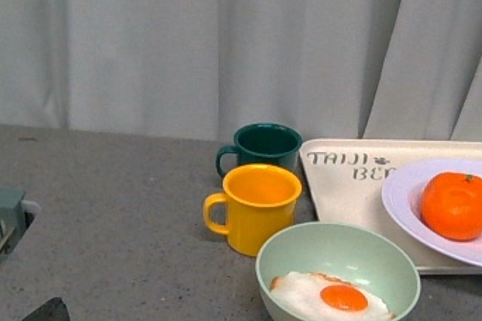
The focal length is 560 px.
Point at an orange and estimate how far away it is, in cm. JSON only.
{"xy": [457, 200], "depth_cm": 56.7}
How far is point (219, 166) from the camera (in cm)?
66.1
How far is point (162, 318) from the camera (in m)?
0.481
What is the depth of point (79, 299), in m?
0.498
